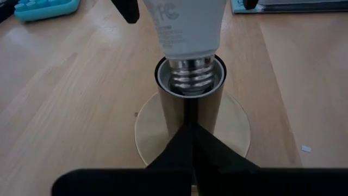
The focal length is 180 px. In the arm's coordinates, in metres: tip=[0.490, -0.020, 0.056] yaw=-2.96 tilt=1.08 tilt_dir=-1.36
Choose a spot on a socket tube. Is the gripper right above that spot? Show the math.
Socket tube: at (190, 117)
Spot straight below the gripper: (191, 130)
Error right in the image: about -0.001 m
Error up in the image: about 0.000 m
Image right, in the arm's axes = (cos(yaw), sin(yaw)) = (cos(-2.96), sin(-2.96)) = (-0.984, -0.181)
Image up, in the arm's axes = (-sin(yaw), cos(yaw)) = (0.181, -0.984)
Move = error right * image right + error up * image up = -0.001 * (-0.984, -0.181) + 0.000 * (0.181, -0.984) = (0.001, 0.000) m
New position = tip + move = (0.490, -0.020) + (0.001, 0.000) = (0.491, -0.020) m
Length of the move = sqrt(0.001^2 + 0.000^2) = 0.001 m
Lined up (within 0.02 m)? 0.001 < 0.02, so yes
